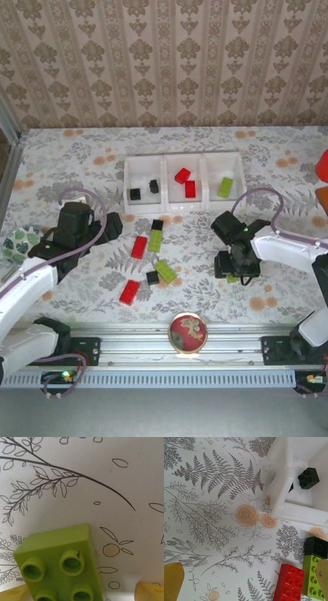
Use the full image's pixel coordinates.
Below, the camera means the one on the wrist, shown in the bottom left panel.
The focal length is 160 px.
What's the distance between the gripper's fingertips and the lime brick near (63,571)?
=> 4 cm.
